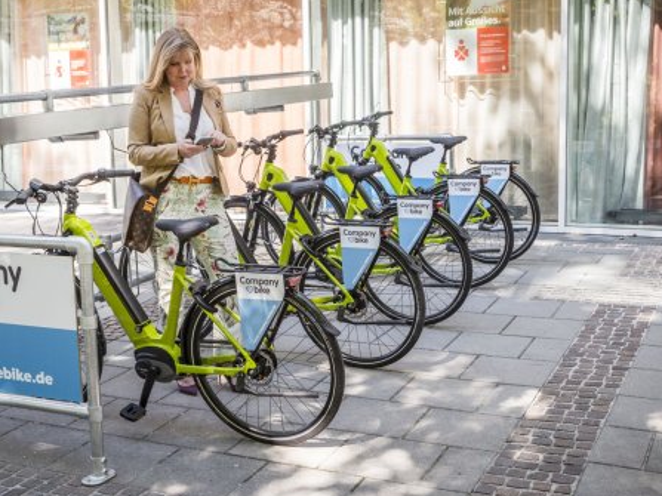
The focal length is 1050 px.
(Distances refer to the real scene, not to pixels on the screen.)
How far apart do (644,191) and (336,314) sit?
469 cm

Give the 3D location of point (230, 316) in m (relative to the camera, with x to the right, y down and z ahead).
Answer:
(-0.45, 0.30, 4.63)

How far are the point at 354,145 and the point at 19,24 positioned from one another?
5407 millimetres

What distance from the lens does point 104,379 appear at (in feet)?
18.5

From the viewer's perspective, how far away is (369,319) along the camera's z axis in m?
5.83

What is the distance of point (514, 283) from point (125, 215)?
338 cm

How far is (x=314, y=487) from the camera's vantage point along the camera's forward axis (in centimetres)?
416

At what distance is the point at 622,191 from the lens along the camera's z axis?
9597mm

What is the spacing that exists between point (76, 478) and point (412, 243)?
2649mm

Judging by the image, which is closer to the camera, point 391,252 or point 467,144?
point 391,252

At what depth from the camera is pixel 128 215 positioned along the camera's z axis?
204 inches

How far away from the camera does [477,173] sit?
7.26 metres

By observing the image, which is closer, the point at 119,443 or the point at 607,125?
the point at 119,443

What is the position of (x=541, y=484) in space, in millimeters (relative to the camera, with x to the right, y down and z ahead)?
(816, 921, 4144)

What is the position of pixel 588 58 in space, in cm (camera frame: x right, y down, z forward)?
(230, -170, 947)

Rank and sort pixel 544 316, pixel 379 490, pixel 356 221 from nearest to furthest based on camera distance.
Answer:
1. pixel 379 490
2. pixel 356 221
3. pixel 544 316

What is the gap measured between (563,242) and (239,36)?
4014 millimetres

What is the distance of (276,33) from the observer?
35.2 feet

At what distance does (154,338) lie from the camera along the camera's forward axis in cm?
479

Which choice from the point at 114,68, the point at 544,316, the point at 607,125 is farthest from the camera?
the point at 114,68

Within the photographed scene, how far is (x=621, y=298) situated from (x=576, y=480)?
3231 mm

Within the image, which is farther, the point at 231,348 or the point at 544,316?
the point at 544,316

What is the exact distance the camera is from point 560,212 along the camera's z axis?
385 inches
